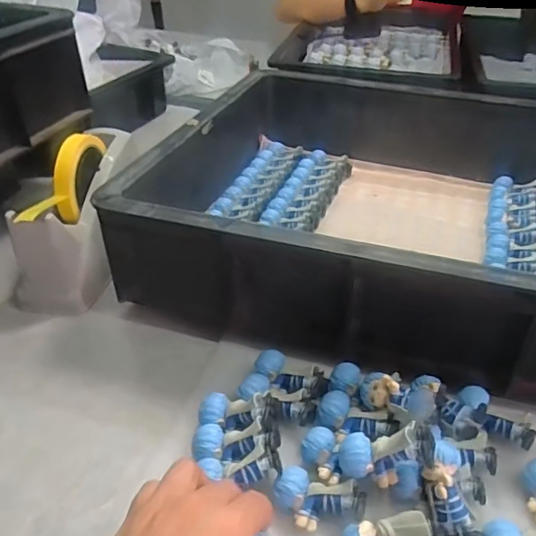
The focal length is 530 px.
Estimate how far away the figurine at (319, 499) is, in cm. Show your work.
Edge pixels: (273, 491), (363, 514)
Actual size ≈ 6.1 cm
Apparent size = √((363 - 273)² + (514 - 491)²) = 93 px
Distance = focal length · actual size / apparent size = 530 · 6.1 / 93 = 34.8 cm
